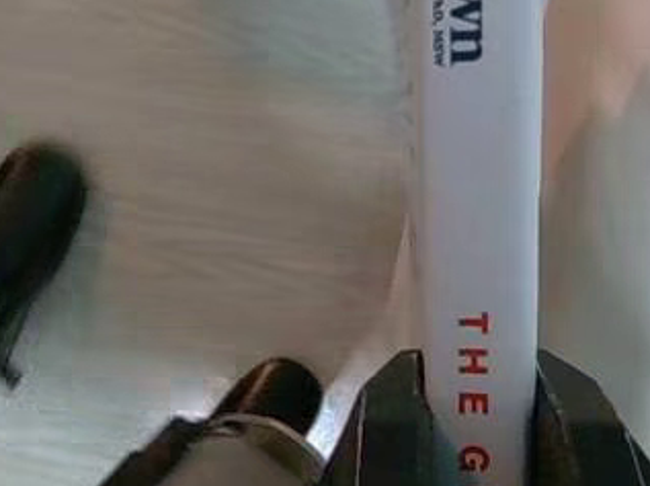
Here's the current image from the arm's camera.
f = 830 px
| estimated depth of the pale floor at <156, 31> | 26.1 inches |
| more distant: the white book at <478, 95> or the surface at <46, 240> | The surface at <46, 240> |
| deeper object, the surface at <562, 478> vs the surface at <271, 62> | The surface at <271, 62> |
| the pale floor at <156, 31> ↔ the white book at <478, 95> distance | 24.4 inches |
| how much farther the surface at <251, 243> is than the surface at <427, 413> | 22.0 inches |
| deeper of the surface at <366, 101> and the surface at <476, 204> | The surface at <366, 101> |
